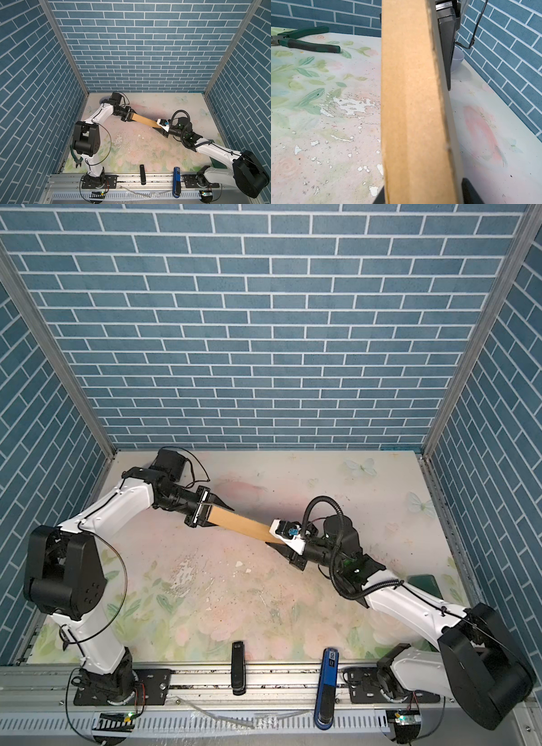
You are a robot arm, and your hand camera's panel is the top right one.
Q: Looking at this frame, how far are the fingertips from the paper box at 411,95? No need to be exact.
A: 5 centimetres
